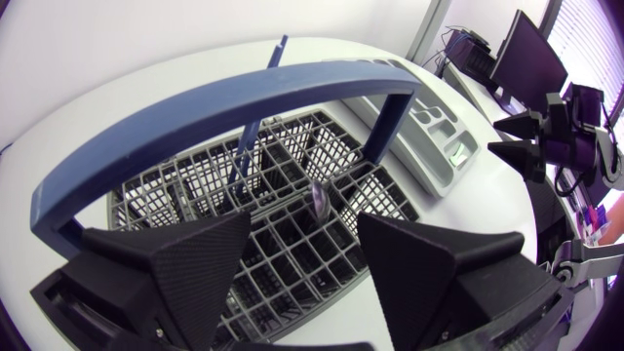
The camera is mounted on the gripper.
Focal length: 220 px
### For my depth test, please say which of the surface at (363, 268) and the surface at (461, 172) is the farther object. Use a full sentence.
Out of the surface at (363, 268) and the surface at (461, 172), the one further from the camera is the surface at (461, 172).

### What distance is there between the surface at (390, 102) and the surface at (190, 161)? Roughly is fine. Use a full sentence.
The Euclidean distance from the surface at (390, 102) to the surface at (190, 161) measures 16 centimetres.

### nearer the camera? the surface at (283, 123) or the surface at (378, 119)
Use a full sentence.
Between the surface at (283, 123) and the surface at (378, 119), the lens is nearest to the surface at (378, 119).

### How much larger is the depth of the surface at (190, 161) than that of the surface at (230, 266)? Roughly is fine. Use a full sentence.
The additional distance from the camera to the surface at (190, 161), beyond the surface at (230, 266), is 7 centimetres.

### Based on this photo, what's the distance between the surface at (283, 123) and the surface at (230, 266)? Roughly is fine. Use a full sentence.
A string stretched from the surface at (283, 123) to the surface at (230, 266) would measure 14 centimetres.

